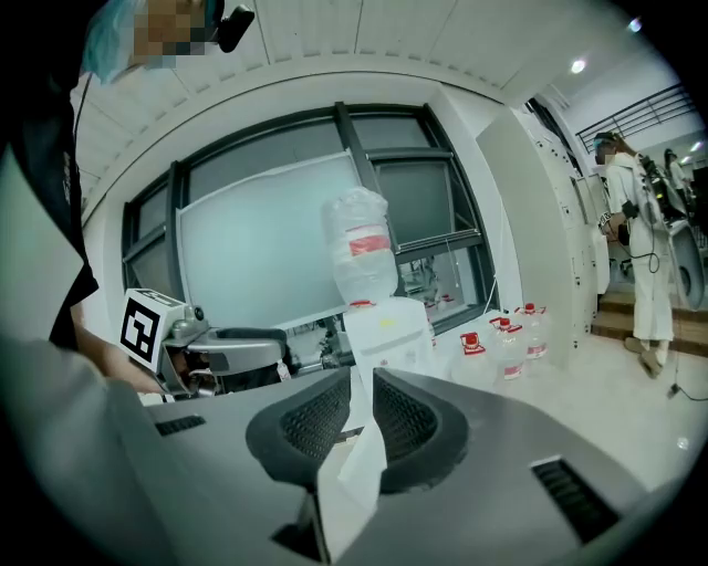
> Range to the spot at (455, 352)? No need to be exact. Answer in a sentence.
The camera depth at the spot at (455, 352) is 904mm.
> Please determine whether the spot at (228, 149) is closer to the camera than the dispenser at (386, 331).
no
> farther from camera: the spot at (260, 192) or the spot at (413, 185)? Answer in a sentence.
Comparing how far the spot at (260, 192) and the spot at (413, 185) are from the camera, the farther is the spot at (413, 185).
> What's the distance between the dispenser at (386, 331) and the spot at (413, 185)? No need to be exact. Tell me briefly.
Straight-line distance, the dispenser at (386, 331) to the spot at (413, 185): 1384mm.
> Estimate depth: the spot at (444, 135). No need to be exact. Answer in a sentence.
Judging by eye, the spot at (444, 135) is 1278mm from the camera.
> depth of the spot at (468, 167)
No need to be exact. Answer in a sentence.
Relative to the camera, the spot at (468, 167) sits at a depth of 1213mm.
